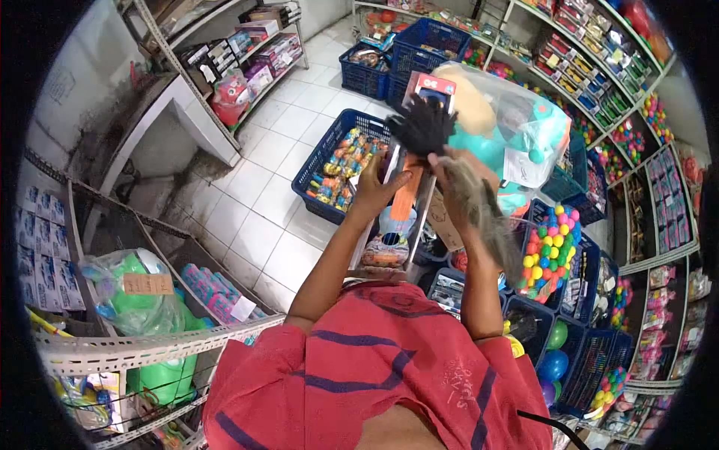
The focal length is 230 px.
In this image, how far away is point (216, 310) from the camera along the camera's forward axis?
0.791 metres

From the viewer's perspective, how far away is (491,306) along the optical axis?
28.9cm

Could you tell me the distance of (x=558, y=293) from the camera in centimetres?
97.4

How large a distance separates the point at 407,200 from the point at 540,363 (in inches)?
52.81

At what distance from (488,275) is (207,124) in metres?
1.635

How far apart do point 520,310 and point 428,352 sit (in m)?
1.515

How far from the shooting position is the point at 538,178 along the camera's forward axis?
0.462m

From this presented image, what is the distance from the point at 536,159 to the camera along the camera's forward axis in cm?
35.5

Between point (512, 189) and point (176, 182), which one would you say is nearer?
point (512, 189)

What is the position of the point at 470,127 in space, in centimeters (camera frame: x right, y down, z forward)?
(30.1, -27.8, 58.2)

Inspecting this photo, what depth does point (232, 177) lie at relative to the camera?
154.2cm

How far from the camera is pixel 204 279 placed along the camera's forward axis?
0.888 metres

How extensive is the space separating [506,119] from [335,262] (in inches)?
63.70

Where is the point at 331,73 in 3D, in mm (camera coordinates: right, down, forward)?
(-358, -1486, 1908)

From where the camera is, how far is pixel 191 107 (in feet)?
3.035

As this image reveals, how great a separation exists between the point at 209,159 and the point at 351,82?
136.2cm

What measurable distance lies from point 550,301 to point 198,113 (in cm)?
242.4

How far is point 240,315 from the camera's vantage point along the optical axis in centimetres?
81.1

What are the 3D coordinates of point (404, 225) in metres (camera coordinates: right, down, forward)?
(0.068, 0.004, 0.419)
